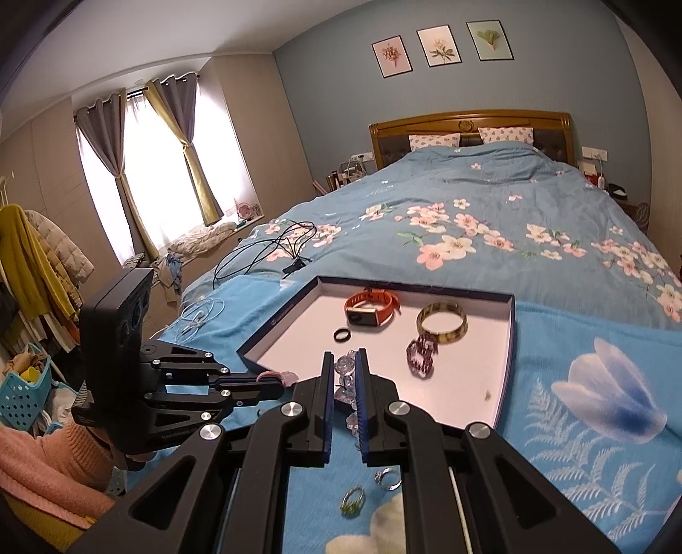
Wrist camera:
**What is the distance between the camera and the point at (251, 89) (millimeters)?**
1971 millimeters

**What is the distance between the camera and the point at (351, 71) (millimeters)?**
1821 millimeters

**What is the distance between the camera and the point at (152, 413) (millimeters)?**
125 millimeters

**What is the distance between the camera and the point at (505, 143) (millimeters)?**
1320 millimeters

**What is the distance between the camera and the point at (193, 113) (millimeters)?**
1816 millimeters

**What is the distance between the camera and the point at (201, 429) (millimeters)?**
64 millimeters

